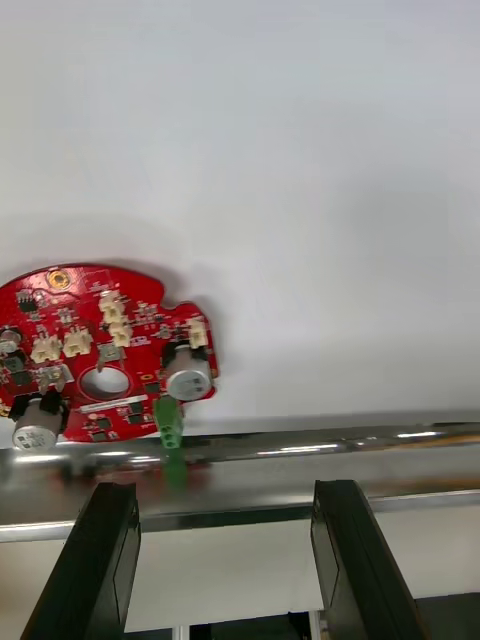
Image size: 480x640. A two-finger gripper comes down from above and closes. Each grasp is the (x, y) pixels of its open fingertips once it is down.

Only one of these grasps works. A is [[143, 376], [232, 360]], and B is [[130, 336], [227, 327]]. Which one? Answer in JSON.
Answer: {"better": "A", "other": "slips"}

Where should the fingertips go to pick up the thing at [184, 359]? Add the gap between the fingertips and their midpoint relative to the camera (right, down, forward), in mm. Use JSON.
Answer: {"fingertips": [[133, 362], [236, 347]], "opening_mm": 39, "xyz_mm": [-17, 17, 149]}

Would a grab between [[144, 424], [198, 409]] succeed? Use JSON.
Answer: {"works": true}

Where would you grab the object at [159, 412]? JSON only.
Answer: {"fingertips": [[134, 423], [206, 408]]}

